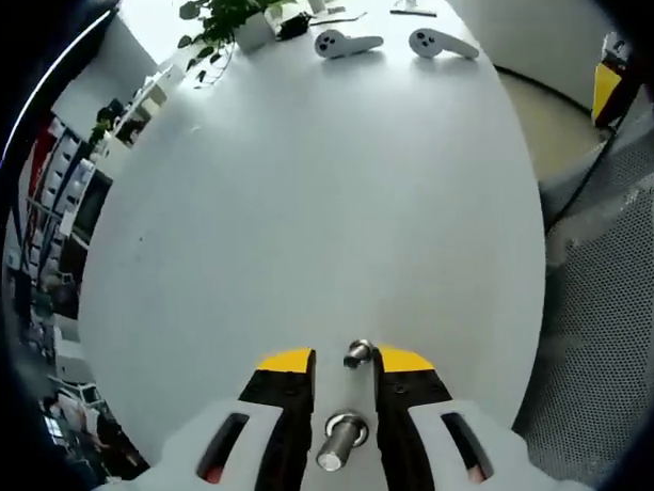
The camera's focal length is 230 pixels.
Input: I'm wondering how far point 301,95 is from the white counter at 305,203.
Output: The real-world distance between the white counter at 305,203 and point 301,95 is approximately 0.209 m.
Input: How far does point 242,317 sit from point 320,294?
Output: The distance separating point 320,294 and point 242,317 is roughly 0.088 m.
Input: For my depth test, please say which of the white counter at 305,203 and point 514,330 is the farther object.
Output: Of the pair the white counter at 305,203 and point 514,330, the one farther out is the white counter at 305,203.
Input: Depth reading at point 301,95?
Output: The distance from the camera to point 301,95 is 0.302 m.
Input: Roughly how far is point 463,204 from point 208,316 in the actual scene?
Output: In the real scene, point 463,204 and point 208,316 are separated by 0.294 m, point to point.
